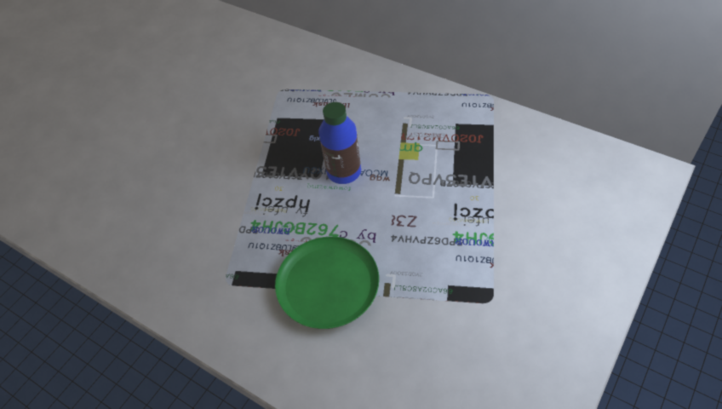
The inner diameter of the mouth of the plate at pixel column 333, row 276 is 5 in.
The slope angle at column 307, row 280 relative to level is 0 degrees.
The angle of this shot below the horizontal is 53 degrees.
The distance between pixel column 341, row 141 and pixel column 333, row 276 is 7 in.
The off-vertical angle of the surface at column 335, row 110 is 90 degrees.
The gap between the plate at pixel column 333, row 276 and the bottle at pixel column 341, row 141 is 4 in.
